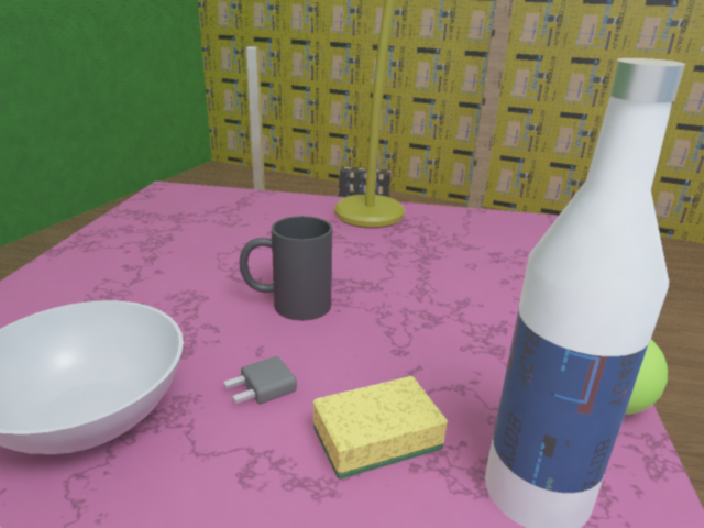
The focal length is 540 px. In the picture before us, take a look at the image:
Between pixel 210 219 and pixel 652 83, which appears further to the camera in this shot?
pixel 210 219

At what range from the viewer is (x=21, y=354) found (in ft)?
1.56

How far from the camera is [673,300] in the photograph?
2499mm

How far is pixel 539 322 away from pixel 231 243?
53.7 cm

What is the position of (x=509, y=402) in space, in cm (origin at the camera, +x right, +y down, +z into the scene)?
(10.4, 9.1, 36.3)

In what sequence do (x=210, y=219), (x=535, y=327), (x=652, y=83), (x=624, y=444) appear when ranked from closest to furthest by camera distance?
(x=652, y=83)
(x=535, y=327)
(x=624, y=444)
(x=210, y=219)

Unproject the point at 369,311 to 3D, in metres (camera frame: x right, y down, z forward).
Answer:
(0.019, 0.055, 0.624)

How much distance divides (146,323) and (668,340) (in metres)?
2.26

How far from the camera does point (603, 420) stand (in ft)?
1.09

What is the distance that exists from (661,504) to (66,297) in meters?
0.62

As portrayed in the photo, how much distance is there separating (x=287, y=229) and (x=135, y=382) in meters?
0.23

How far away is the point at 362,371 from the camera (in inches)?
20.77

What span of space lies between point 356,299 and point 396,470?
256mm

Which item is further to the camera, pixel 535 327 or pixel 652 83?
pixel 535 327

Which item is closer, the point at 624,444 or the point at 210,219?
the point at 624,444

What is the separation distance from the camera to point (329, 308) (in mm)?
621

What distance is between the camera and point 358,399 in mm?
444

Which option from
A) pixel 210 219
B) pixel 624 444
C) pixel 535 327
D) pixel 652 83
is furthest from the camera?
pixel 210 219

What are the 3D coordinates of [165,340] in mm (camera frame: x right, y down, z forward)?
(-170, 70, 491)

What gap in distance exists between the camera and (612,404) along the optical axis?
0.33 meters

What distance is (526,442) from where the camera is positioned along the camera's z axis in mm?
355

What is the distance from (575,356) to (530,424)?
6.1 cm

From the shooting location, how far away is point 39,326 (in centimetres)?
48.9
